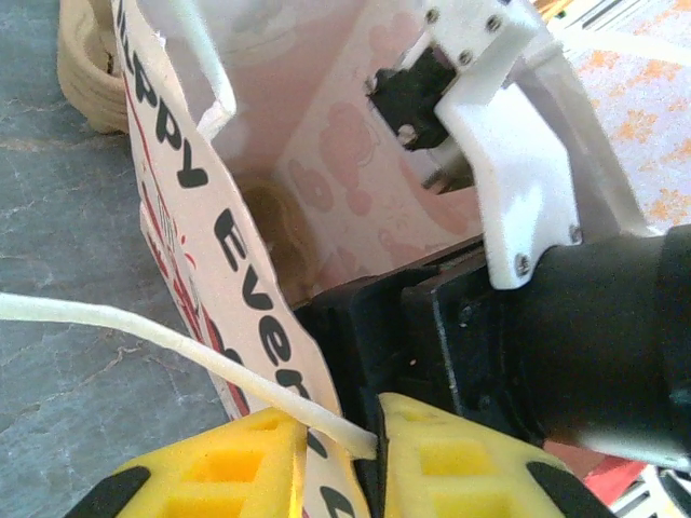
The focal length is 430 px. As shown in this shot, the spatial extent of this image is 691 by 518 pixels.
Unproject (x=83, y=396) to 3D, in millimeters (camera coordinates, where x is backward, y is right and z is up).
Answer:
(-272, -166, -88)

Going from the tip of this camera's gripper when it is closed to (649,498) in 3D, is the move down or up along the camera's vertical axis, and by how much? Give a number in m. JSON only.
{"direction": "down", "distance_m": 0.323}

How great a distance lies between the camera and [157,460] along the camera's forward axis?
65 millimetres

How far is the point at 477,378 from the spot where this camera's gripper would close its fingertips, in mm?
34

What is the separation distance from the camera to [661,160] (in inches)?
25.39

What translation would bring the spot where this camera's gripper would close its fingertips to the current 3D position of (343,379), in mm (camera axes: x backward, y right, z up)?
(-12, 0, 5)

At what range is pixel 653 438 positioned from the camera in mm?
92

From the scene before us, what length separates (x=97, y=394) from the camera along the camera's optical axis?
27.7 centimetres

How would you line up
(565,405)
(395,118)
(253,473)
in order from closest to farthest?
(253,473)
(565,405)
(395,118)

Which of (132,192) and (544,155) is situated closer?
(544,155)

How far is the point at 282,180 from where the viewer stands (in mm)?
334

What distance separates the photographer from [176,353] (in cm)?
31.3

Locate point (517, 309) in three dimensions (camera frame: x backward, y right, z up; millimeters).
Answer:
(-110, 46, -13)

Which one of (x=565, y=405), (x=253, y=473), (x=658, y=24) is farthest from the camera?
(x=658, y=24)

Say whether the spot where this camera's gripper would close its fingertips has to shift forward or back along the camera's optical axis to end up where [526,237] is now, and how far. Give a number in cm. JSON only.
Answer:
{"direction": "forward", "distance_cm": 1.9}

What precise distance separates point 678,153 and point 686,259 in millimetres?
707

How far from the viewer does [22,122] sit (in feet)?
0.992

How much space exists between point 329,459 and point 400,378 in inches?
1.09

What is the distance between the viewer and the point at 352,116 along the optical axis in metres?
0.258

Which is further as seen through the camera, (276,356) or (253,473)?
(276,356)

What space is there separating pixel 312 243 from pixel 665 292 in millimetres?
265

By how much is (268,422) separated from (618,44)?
2.871 ft

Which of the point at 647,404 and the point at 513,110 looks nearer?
the point at 647,404

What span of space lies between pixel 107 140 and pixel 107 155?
0.013 metres

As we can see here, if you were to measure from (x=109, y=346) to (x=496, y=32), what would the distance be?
296 mm

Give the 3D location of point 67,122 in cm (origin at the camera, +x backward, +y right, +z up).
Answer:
(-32.0, -20.8, 10.5)

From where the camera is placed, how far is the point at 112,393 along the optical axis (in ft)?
0.927
